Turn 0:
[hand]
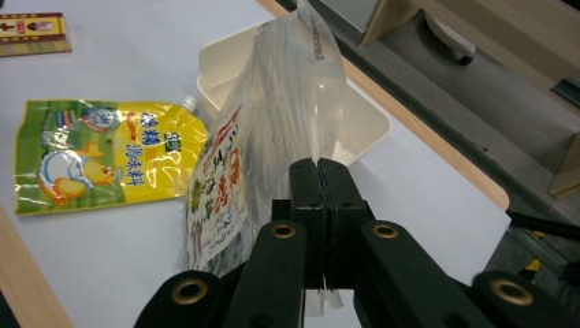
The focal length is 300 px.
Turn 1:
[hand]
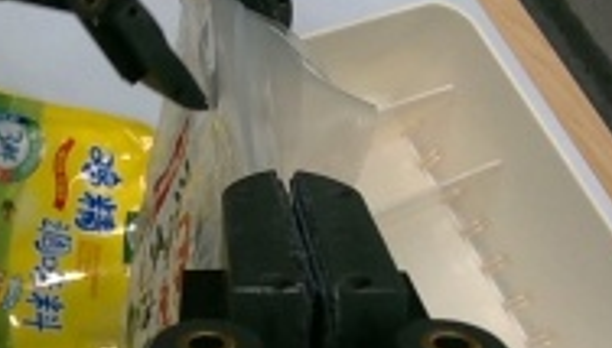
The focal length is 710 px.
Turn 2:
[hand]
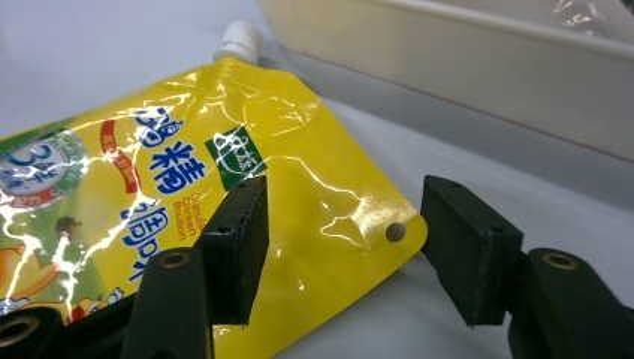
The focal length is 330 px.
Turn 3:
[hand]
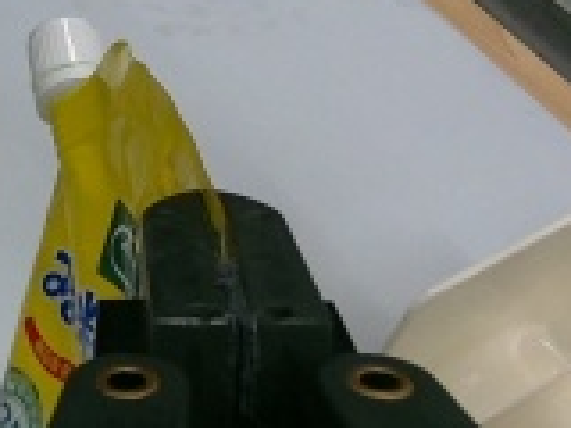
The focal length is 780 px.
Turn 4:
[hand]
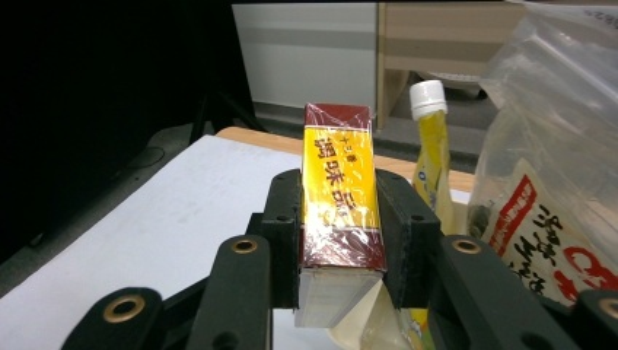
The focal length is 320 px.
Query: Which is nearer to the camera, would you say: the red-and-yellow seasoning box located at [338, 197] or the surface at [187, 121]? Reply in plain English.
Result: From the camera's viewpoint, the closer of the red-and-yellow seasoning box located at [338, 197] and the surface at [187, 121] is the red-and-yellow seasoning box located at [338, 197].
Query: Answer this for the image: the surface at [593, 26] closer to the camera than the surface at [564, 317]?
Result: No
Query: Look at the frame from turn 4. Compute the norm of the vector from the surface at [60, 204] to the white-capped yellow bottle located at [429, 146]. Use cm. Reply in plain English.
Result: The estimated distance from the white-capped yellow bottle located at [429, 146] to the surface at [60, 204] is 151 cm.
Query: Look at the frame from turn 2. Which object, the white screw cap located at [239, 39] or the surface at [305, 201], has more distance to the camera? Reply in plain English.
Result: Between the white screw cap located at [239, 39] and the surface at [305, 201], the one lying at greater depth is the white screw cap located at [239, 39].
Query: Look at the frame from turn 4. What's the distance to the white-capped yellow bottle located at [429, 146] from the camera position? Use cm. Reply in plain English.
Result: Measured from the camera, the white-capped yellow bottle located at [429, 146] is 19 cm away.
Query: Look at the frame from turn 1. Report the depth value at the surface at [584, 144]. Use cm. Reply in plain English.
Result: The z-distance from the camera to the surface at [584, 144] is 55 cm.
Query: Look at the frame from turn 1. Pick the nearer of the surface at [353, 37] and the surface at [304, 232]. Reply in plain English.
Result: Comparing how far the surface at [353, 37] and the surface at [304, 232] are from the camera, the nearer is the surface at [304, 232].
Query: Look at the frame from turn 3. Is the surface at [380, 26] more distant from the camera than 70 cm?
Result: No
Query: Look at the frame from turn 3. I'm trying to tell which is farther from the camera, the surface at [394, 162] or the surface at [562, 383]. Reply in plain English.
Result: Between the surface at [394, 162] and the surface at [562, 383], the more distant from the lens is the surface at [394, 162].
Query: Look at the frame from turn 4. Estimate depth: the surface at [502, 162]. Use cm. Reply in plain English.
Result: The surface at [502, 162] sits 18 cm from the camera.
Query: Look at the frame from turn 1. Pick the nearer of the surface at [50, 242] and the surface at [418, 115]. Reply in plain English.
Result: The nearer to the camera, of the surface at [50, 242] and the surface at [418, 115], is the surface at [50, 242].
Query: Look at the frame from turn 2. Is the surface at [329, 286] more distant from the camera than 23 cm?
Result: No
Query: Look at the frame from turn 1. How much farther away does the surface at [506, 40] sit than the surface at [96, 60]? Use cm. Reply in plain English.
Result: The surface at [506, 40] is farther from the camera than the surface at [96, 60] by 13 cm.
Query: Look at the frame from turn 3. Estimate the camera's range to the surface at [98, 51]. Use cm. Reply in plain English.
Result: Looking through the camera, the surface at [98, 51] is about 19 cm away.
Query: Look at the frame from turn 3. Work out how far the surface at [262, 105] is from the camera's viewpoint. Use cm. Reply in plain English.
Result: The surface at [262, 105] sits 45 cm from the camera.
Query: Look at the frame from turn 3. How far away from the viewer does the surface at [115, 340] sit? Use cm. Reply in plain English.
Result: The surface at [115, 340] sits 9 cm from the camera.
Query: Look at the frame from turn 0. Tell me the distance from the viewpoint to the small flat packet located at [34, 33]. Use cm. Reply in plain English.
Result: Seen from the camera, the small flat packet located at [34, 33] lies at a depth of 41 cm.
